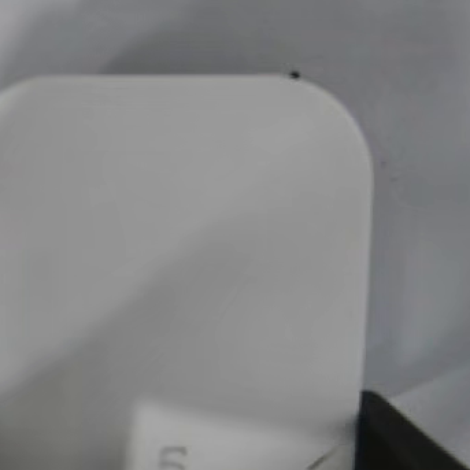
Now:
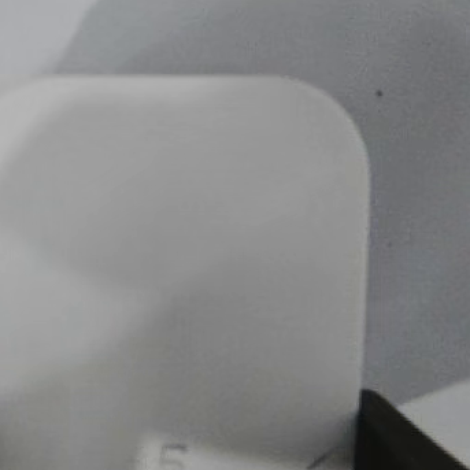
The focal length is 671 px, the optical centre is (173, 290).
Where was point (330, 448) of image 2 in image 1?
moved
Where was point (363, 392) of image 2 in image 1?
on the gripper
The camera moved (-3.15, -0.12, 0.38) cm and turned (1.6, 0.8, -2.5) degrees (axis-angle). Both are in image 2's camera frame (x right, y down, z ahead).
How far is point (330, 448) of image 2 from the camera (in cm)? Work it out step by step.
Match in image 1: it moved, so can't triangulate
Depth: about 10.6 cm
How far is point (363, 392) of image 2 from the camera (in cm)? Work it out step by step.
Match in image 1: it moves with the camera, so can't triangulate
Depth: about 11.2 cm
